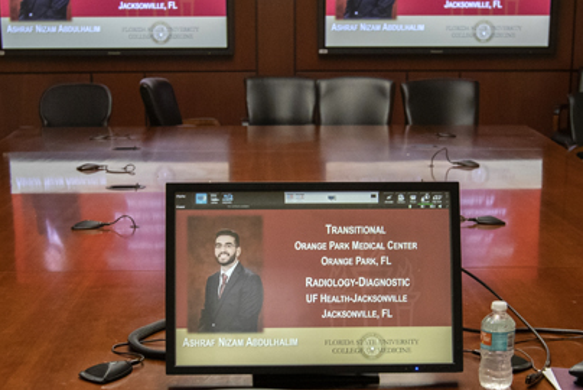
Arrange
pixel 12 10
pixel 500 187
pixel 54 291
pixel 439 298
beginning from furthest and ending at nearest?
pixel 12 10
pixel 500 187
pixel 54 291
pixel 439 298

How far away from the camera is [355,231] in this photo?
169 cm

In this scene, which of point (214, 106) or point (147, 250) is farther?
point (214, 106)

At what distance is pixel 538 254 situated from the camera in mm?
2616

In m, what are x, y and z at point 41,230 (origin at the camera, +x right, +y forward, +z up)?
(-0.79, 2.95, -0.11)

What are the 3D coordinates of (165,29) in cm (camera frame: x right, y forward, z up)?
(-104, 788, 135)

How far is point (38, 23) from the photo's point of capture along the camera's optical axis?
7827 millimetres

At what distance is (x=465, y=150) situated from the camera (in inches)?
191

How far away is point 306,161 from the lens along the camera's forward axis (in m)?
4.40

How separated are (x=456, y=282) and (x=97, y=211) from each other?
1.84m

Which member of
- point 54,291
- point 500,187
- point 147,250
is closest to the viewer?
point 54,291

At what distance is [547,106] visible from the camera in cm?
811

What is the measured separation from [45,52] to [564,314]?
6.53 meters

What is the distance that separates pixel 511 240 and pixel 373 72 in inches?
212

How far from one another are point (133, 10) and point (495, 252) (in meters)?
5.76

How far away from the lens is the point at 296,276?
5.46 feet

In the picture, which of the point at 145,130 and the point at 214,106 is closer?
the point at 145,130

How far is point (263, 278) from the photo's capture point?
65.5 inches

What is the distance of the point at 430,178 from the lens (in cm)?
391

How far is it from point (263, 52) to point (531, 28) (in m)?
2.23

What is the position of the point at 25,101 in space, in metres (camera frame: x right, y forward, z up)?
(-2.24, 8.00, 0.77)

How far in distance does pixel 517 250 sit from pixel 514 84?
564 cm

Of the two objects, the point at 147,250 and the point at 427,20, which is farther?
the point at 427,20
